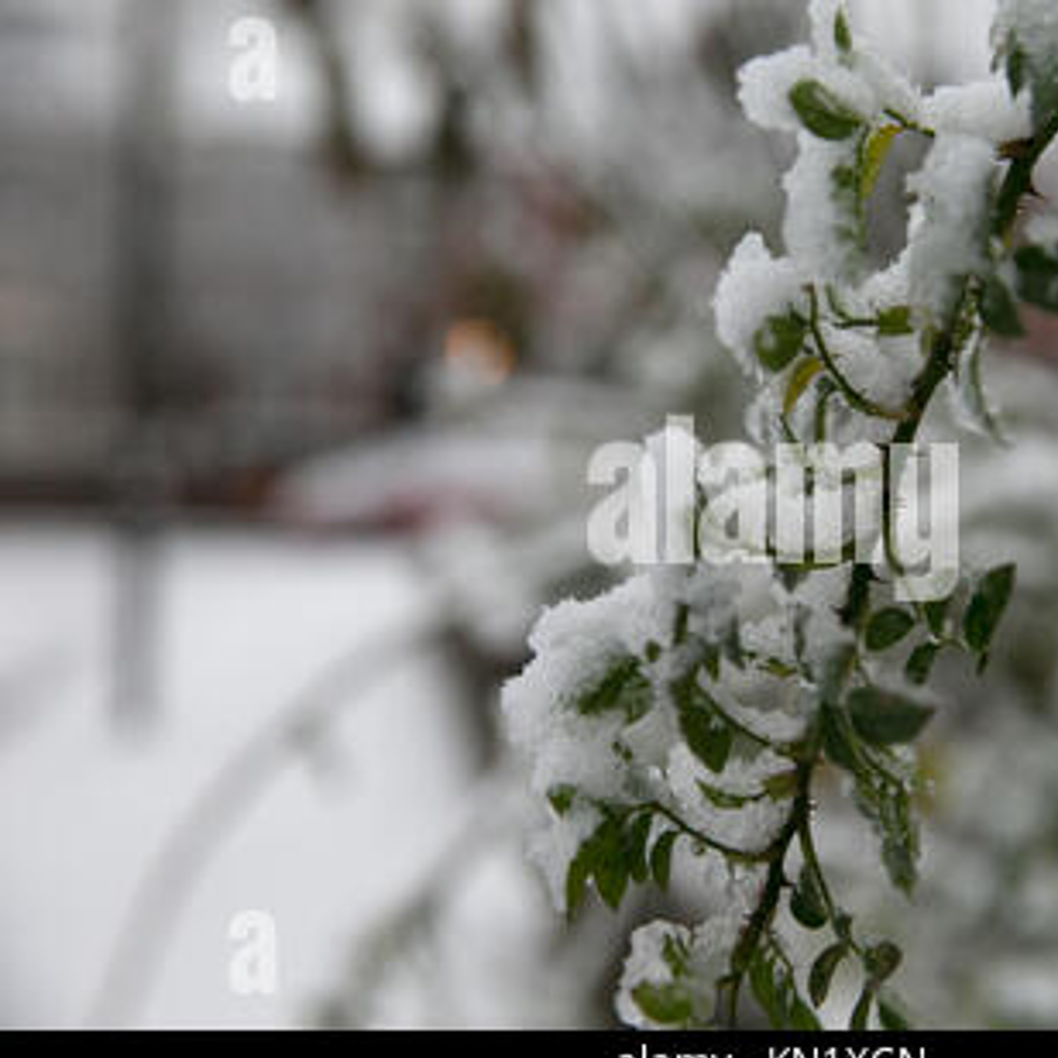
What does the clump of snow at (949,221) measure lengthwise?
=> 0.035m.
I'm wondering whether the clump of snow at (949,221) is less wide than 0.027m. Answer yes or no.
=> Yes.
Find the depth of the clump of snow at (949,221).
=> 0.461m.
